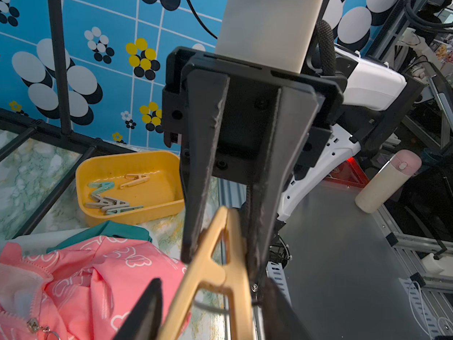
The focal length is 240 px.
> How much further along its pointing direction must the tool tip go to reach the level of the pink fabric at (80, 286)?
Around 11.2 cm.
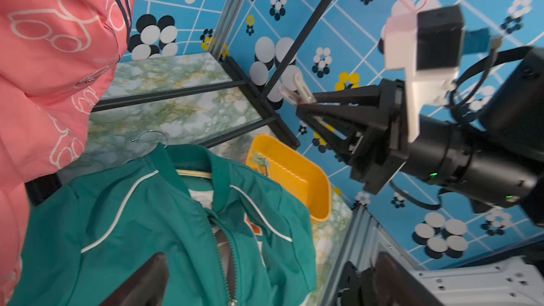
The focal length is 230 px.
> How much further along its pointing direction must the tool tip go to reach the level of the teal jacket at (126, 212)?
Around 14.1 cm.
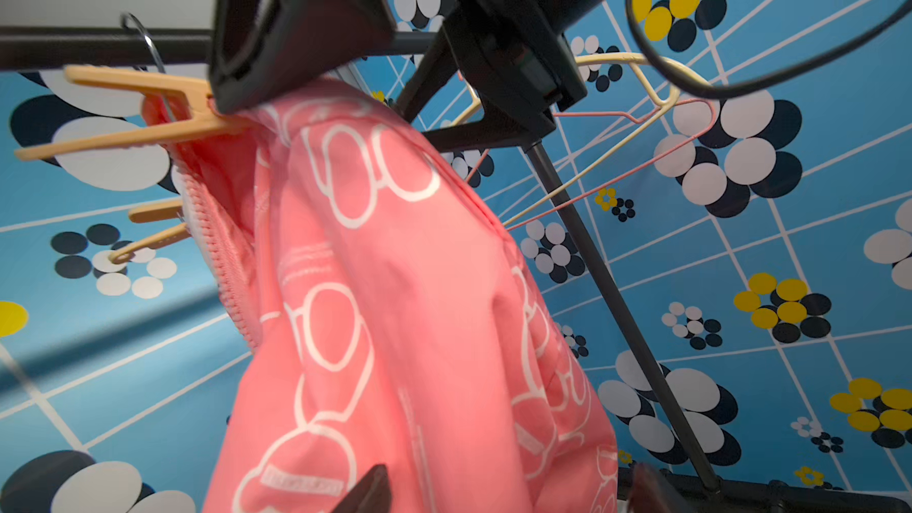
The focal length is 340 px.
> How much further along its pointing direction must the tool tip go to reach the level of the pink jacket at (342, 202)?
Around 3.9 cm.
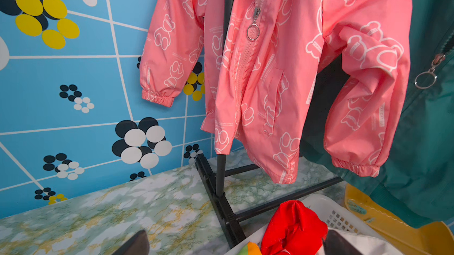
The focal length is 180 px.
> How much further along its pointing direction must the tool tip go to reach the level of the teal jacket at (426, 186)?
Around 15.9 cm.
